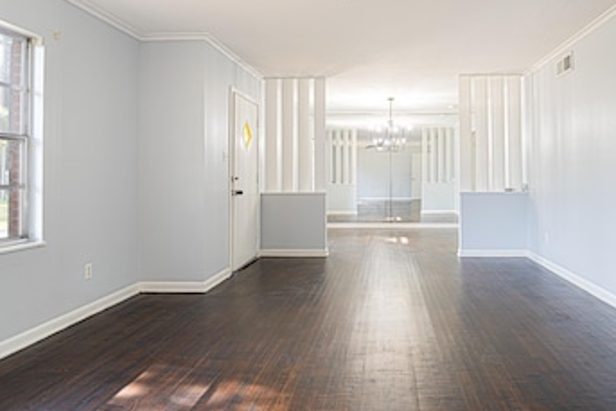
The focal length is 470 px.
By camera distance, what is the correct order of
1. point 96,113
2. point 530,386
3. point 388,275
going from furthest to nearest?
1. point 388,275
2. point 96,113
3. point 530,386

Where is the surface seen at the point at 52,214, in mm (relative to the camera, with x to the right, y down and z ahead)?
(-1928, 42, 4042)

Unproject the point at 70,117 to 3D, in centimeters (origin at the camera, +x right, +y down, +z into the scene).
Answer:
(-190, -75, 418)

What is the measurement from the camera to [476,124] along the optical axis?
669 cm

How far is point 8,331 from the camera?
367 cm

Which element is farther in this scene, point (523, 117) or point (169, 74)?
point (523, 117)

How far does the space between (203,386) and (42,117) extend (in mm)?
2389

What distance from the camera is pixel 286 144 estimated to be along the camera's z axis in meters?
7.39

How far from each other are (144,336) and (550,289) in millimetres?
3853

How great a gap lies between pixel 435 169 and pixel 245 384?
35.2 ft

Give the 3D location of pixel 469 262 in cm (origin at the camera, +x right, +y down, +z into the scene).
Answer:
(224, 78, 628)

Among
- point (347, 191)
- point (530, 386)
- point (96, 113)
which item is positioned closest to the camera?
point (530, 386)

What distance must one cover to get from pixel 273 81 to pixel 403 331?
4.75 m

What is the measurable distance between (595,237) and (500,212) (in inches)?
85.3

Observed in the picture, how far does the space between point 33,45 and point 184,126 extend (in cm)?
151

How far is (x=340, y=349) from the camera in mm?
3464

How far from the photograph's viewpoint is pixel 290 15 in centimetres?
427

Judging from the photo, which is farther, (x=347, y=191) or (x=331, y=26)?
(x=347, y=191)

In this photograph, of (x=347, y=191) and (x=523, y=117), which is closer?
(x=523, y=117)

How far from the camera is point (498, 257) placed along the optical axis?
655cm

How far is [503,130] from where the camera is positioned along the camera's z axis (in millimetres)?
6626

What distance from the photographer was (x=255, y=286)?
17.9 feet

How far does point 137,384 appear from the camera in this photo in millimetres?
3078
